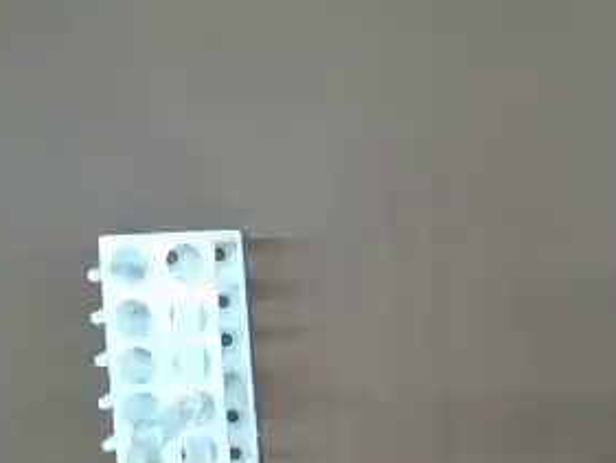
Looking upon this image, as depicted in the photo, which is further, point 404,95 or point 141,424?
point 404,95

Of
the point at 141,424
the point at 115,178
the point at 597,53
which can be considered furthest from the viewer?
the point at 115,178

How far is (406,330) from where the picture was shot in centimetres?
60.0

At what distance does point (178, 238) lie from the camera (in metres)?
0.525

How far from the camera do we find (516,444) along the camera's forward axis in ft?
1.944

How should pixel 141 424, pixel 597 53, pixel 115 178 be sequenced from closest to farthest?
1. pixel 141 424
2. pixel 597 53
3. pixel 115 178

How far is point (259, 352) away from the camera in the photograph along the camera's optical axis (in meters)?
0.613

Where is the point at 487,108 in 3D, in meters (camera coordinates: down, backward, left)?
(-0.084, -0.592, -0.125)

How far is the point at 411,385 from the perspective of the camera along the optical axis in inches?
23.65

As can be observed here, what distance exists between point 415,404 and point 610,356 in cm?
14.4

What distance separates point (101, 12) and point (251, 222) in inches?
6.91

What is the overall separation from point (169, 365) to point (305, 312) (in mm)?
119

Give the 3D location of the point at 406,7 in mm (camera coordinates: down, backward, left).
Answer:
(-152, -597, -69)

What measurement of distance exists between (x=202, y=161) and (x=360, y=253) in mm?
127

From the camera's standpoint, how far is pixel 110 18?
2.036 ft

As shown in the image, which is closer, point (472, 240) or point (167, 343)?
point (167, 343)

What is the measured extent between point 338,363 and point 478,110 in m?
0.202

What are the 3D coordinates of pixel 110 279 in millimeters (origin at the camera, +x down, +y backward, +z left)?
(30, -525, 117)

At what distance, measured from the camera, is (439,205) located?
1.957 ft

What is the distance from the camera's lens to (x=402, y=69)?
1.962 feet

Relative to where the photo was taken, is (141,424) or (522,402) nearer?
(141,424)

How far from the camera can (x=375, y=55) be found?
600mm

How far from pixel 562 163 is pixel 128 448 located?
345 mm
